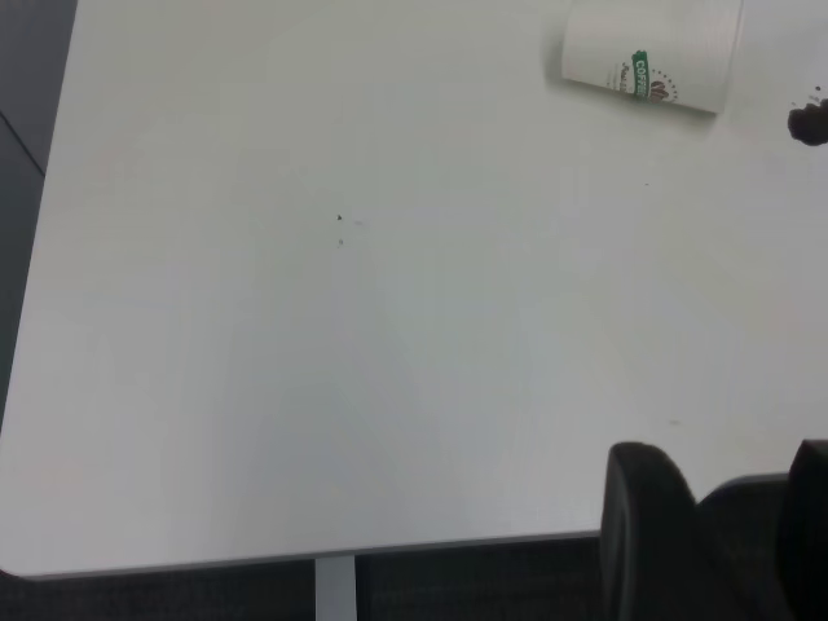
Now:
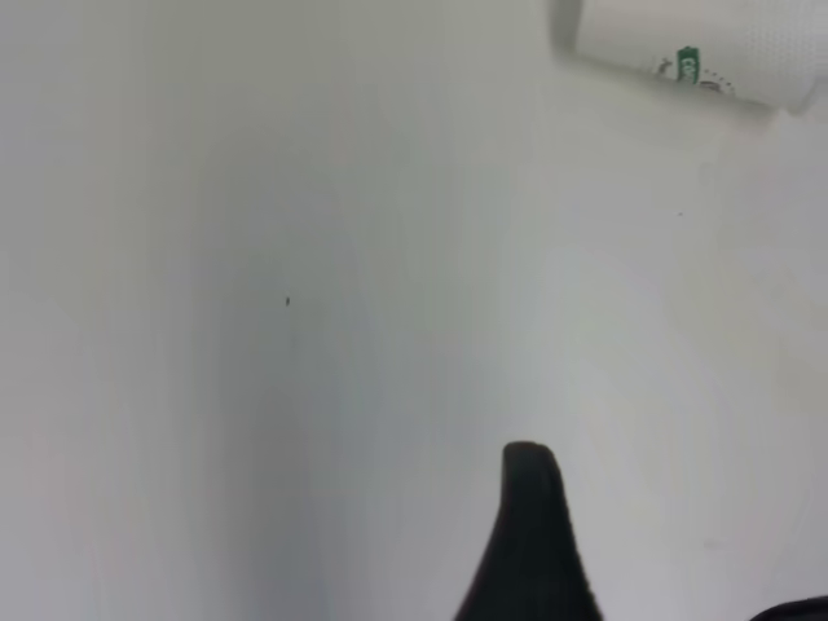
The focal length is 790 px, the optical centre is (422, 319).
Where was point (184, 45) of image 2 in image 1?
[296, 59]
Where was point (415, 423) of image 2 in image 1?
[434, 310]
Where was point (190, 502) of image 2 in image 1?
[237, 351]
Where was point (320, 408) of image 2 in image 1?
[357, 292]
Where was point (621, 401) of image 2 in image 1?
[607, 308]
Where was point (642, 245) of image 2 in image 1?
[625, 203]
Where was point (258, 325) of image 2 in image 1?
[317, 230]
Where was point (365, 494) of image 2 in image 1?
[385, 359]
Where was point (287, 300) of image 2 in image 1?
[343, 216]
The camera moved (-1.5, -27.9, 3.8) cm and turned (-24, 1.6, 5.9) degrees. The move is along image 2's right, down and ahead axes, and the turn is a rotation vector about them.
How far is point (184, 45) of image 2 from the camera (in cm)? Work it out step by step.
In image 1: (296, 59)
Lens distortion: small
With the camera's turn undone = (296, 59) rotated by (24, -1.6, -5.9) degrees = (181, -378)
Disparity in y = -378 - 45 = -423 px
Pixels from centre = -378 - 319 = -697 px
Depth = (focal length * move down - pixels from centre * move ahead) / disparity = (790 * (-27.9) - (-697) * 3.8) / (-423) = (-22041 - (-2648.6)) / (-423) = -19392.4 / (-423) = 45.8 cm
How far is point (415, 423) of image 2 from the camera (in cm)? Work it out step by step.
In image 1: (434, 310)
Lens distortion: small
With the camera's turn undone = (434, 310) rotated by (24, -1.6, -5.9) degrees = (392, -43)
Disparity in y = -43 - 423 = -466 px
Pixels from centre = -43 - 319 = -362 px
Depth = (focal length * move down - pixels from centre * move ahead) / disparity = (790 * (-27.9) - (-362) * 3.8) / (-466) = (-22041 - (-1375.6)) / (-466) = -20665.4 / (-466) = 44.3 cm
